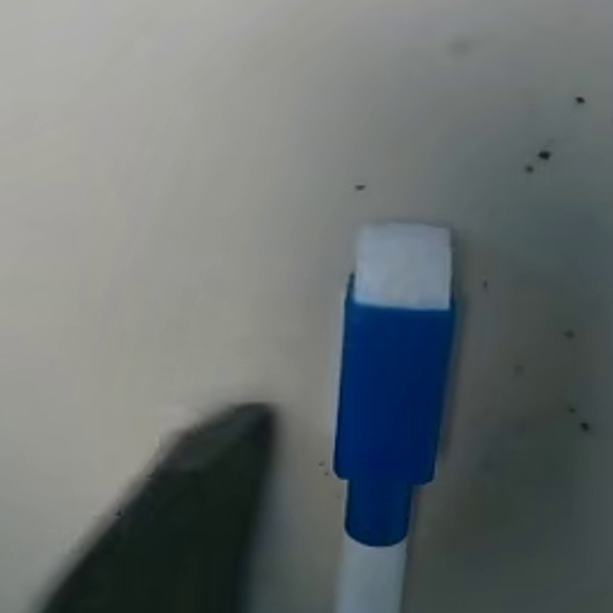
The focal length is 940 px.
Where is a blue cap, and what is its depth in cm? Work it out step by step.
Location: (395, 369)
Edge pixels: (338, 408), (440, 419)
Size in the image = √((440 − 338)² + (419 − 408)²) = 103 px
Actual size ≈ 1.3 cm
Depth = focal length × actual size / size in the image = 940 × 1.3 / 103 = 11.9 cm
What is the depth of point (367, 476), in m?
0.119
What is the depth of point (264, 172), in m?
0.105
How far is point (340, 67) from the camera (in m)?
0.100
